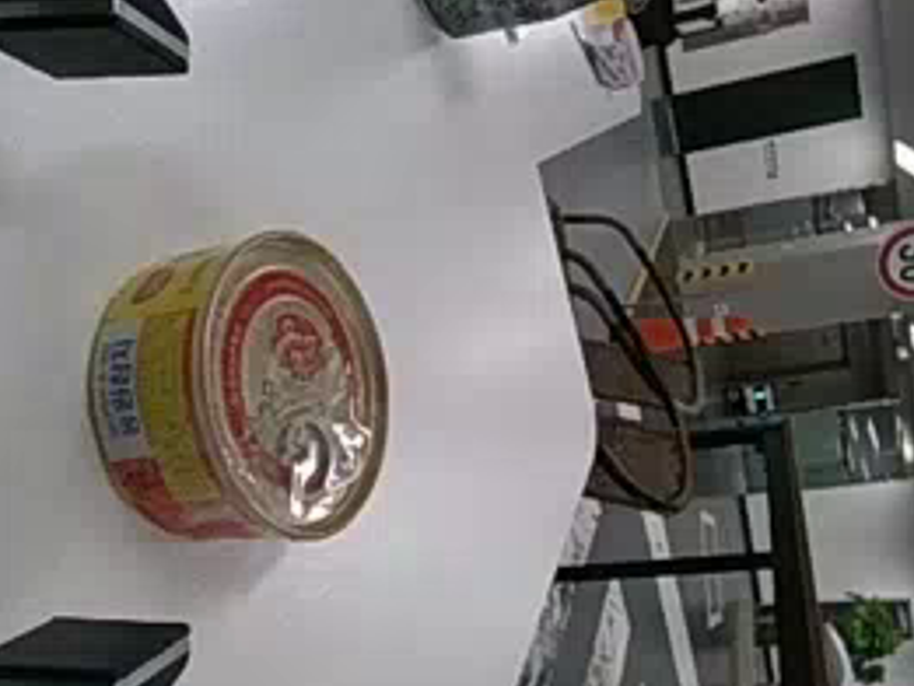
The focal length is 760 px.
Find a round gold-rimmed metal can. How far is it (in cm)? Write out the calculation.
Location: (236, 362)
Edges: (238, 246), (238, 537)
Apparent size = 537 - 246 = 291 px
True size ≈ 6.5 cm
Depth = focal length × true size / apparent size = 760 × 6.5 / 291 = 17.0 cm
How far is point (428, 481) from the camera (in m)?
0.305
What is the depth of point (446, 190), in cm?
36.6
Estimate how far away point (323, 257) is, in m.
0.201
